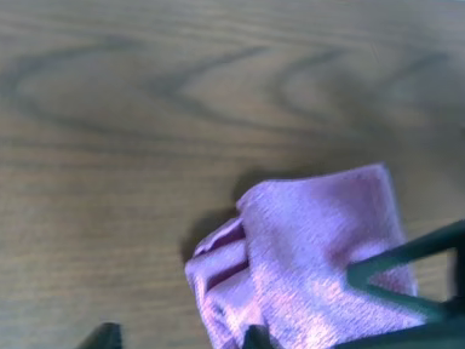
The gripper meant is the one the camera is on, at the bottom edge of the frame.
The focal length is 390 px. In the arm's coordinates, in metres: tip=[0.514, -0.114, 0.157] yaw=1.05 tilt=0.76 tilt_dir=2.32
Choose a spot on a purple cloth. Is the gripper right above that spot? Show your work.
Purple cloth: pixel (314, 223)
Where the gripper would land: (104, 321)
Offset right in the picture ≈ 0.134 m
Offset up in the picture ≈ 0.065 m
Picture right, in the arm's axes = (cos(yaw), sin(yaw)) = (cos(1.05), sin(1.05)) = (0.498, 0.867)
Picture up, in the arm's axes = (-sin(yaw), cos(yaw)) = (-0.867, 0.498)
Move = offset right × picture right + offset up × picture up = 0.134 × (0.498, 0.867) + 0.065 × (-0.867, 0.498) = (0.010, 0.149) m
New position = tip + move = (0.514, -0.114) + (0.010, 0.149) = (0.524, 0.035) m
Length of the move = √(0.010² + 0.149²) = 0.149 m
Lined up (within 0.02 m)? 0.149 ≥ 0.02, so no
